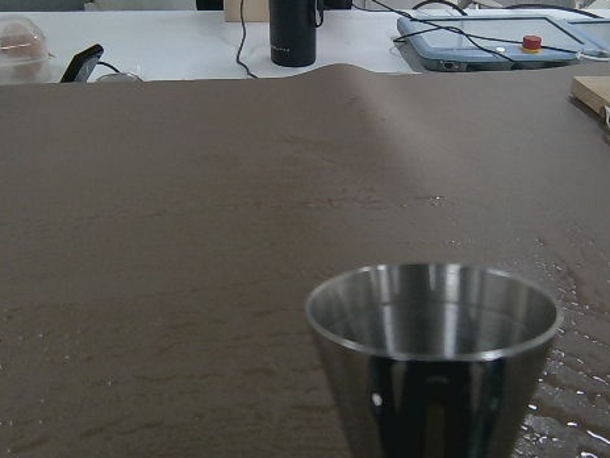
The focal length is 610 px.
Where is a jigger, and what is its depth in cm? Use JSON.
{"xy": [389, 316], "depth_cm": 18.3}
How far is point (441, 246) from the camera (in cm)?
35.4
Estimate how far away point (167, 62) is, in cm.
92.0
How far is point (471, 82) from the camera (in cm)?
60.3
